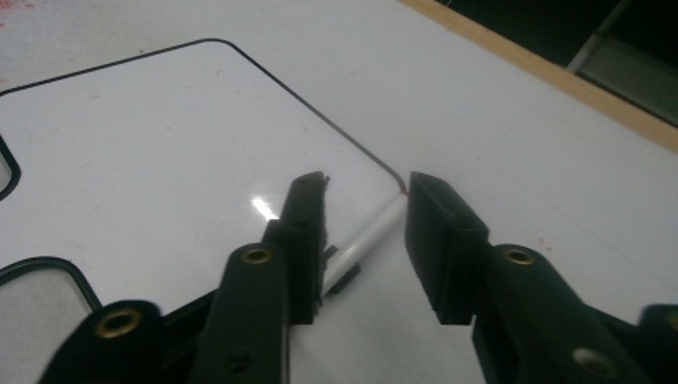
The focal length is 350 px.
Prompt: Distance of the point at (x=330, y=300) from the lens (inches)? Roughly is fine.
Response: The point at (x=330, y=300) sits about 6 inches away.

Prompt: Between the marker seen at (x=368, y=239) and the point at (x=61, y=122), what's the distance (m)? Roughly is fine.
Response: Roughly 0.18 meters in a straight line.

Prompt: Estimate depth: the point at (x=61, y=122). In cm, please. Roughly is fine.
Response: The depth is 20 centimeters.

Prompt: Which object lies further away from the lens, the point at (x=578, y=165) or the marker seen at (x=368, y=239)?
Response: Farther: the point at (x=578, y=165)

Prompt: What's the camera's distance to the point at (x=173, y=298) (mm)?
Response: About 147 millimeters.

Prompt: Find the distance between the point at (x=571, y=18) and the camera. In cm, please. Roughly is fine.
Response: Estimated at 127 centimeters.

